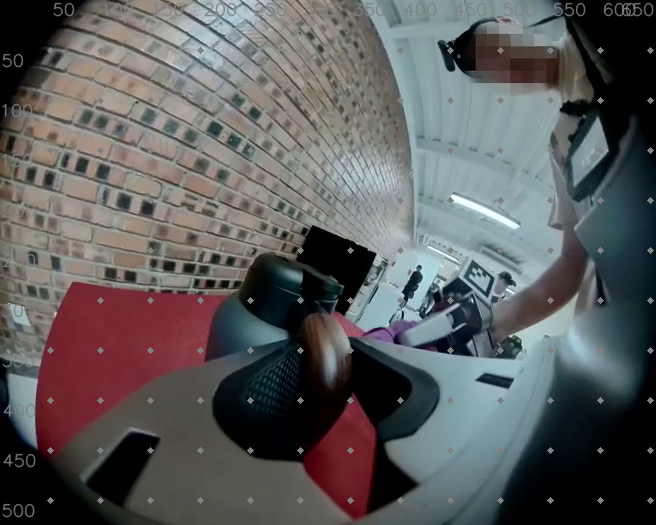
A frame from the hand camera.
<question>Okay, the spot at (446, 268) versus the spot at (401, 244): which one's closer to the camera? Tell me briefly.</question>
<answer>I'd say the spot at (401, 244).</answer>
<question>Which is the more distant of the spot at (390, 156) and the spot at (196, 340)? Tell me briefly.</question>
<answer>The spot at (390, 156) is more distant.</answer>
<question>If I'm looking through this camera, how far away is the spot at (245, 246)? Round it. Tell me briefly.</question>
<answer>Roughly 0.6 m.</answer>
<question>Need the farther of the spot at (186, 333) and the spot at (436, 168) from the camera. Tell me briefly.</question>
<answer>That would be the spot at (436, 168).</answer>
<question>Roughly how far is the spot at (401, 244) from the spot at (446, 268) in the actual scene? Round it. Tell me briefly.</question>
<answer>About 2.8 m.</answer>
